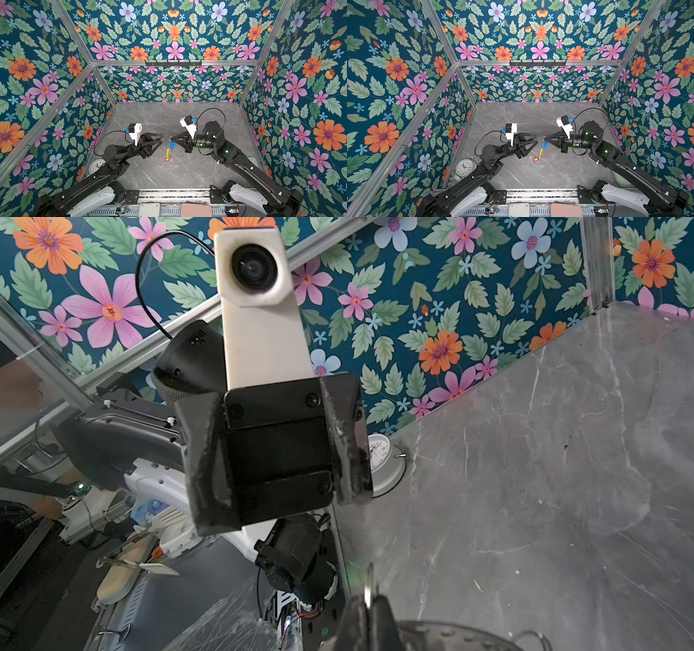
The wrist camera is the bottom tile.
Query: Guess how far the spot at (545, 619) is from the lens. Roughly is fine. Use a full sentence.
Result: The range from the camera to the spot at (545, 619) is 375 mm.
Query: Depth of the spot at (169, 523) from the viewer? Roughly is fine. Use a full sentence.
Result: From the viewpoint of this photo, the spot at (169, 523) is 831 mm away.
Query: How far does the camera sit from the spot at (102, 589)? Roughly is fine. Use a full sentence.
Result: The spot at (102, 589) lies at roughly 794 mm from the camera.
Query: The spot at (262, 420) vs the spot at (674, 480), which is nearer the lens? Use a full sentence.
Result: Measured from the camera, the closer of the spot at (262, 420) and the spot at (674, 480) is the spot at (262, 420).
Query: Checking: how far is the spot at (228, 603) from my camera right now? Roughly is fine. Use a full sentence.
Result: From where the picture was taken, the spot at (228, 603) is about 630 mm away.
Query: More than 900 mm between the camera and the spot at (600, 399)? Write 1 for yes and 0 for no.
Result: 0
